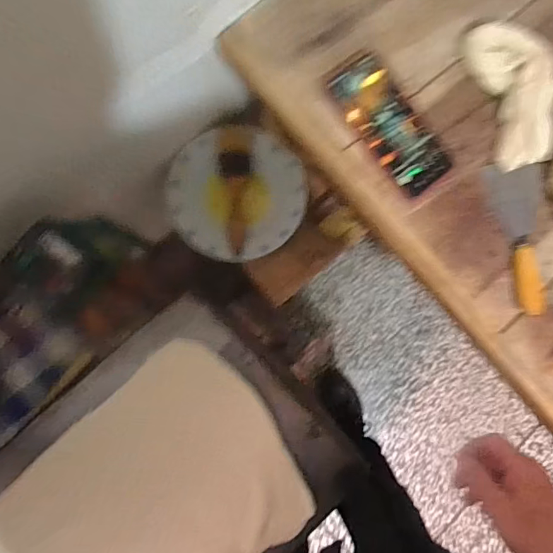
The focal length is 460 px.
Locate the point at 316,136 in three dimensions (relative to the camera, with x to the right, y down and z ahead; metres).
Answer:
(0.047, -0.159, 0.514)

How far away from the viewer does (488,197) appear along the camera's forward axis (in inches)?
20.32

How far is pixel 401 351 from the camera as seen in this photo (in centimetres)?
124.4

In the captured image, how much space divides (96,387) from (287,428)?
232 mm

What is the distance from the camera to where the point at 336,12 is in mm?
513

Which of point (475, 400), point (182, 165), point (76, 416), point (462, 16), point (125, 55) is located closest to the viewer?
point (125, 55)

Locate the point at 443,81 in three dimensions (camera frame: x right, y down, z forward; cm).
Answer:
(19.6, -22.9, 51.0)

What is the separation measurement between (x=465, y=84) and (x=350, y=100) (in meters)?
0.147

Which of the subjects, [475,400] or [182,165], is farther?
[475,400]

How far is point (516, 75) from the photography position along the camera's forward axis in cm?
48.6

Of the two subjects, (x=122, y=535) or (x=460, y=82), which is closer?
(x=460, y=82)

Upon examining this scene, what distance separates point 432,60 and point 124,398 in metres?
0.536

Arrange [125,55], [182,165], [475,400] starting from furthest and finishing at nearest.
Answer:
[475,400] → [182,165] → [125,55]

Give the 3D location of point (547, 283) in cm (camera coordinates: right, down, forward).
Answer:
(33.3, 0.9, 52.3)

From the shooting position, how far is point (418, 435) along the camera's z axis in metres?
1.241

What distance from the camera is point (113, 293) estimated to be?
0.588 meters

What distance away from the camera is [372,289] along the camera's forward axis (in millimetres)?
1244

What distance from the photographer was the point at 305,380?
1231mm

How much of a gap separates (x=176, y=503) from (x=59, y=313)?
27.1 centimetres

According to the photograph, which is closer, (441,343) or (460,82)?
(460,82)

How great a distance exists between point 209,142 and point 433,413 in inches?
37.35

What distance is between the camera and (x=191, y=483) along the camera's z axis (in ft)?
1.969

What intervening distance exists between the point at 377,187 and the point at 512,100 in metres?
0.189
